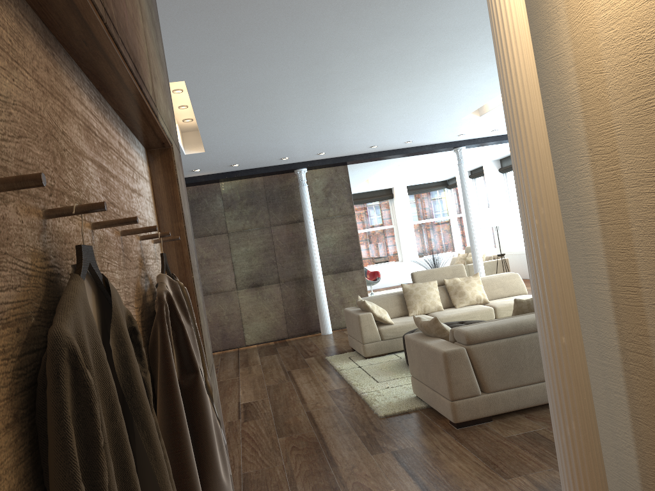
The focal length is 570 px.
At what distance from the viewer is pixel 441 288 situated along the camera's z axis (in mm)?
7936

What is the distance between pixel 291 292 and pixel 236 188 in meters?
2.06

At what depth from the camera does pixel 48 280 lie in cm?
88

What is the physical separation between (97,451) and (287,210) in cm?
938

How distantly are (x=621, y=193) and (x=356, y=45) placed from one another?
8.72 ft

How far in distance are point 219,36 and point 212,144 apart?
3409mm

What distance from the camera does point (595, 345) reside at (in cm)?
269

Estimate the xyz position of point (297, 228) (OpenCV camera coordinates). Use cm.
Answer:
(-54, -30, 1008)

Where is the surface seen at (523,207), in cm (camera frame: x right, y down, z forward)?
(85, -16, 246)

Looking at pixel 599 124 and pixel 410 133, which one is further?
pixel 410 133

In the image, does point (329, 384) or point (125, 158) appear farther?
point (329, 384)

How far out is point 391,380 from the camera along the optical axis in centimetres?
584

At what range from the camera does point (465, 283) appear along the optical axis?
25.6ft

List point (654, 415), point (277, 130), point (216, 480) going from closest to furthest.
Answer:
point (216, 480) < point (654, 415) < point (277, 130)

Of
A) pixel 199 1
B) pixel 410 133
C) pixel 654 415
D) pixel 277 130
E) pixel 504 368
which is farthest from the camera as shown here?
pixel 410 133

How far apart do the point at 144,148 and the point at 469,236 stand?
28.6ft

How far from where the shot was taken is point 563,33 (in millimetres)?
2559

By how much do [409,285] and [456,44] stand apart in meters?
3.78

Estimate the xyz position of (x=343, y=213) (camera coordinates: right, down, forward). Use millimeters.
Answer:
(282, -570, 10214)

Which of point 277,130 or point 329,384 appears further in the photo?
point 277,130

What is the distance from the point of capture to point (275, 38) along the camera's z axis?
4009 millimetres

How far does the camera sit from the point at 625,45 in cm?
219

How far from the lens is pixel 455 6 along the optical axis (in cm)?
396
